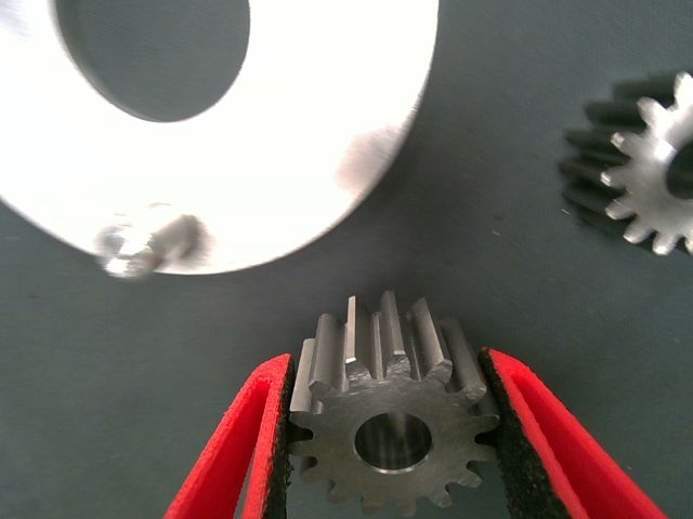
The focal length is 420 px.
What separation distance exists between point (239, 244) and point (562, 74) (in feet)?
0.323

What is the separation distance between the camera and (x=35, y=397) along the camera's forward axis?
15.1 cm

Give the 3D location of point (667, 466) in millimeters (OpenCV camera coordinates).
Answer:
(117, 74, 152)

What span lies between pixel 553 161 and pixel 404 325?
0.066 m

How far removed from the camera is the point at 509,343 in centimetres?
13.7

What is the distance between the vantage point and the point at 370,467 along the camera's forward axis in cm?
8.5

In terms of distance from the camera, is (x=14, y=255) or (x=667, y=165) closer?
(x=667, y=165)

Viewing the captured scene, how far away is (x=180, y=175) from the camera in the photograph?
0.374ft

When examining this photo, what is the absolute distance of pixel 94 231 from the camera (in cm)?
12.2

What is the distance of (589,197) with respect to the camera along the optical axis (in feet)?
0.367

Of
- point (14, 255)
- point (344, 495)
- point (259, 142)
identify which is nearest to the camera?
point (344, 495)

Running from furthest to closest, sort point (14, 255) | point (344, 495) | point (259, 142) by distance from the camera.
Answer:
1. point (14, 255)
2. point (259, 142)
3. point (344, 495)

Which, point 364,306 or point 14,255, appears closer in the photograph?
point 364,306

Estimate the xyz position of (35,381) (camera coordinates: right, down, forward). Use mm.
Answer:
(-113, 41, 149)

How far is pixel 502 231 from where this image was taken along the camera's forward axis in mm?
124

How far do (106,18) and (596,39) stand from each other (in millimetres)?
126

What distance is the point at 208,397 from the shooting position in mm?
149

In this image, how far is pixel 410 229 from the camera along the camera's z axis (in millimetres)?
124

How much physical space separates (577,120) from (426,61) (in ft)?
0.148

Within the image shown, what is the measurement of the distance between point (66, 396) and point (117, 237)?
3.73 inches

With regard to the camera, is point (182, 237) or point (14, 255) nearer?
point (182, 237)

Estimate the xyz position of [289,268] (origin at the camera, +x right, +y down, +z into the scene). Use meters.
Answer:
(-0.018, 0.000, 0.130)
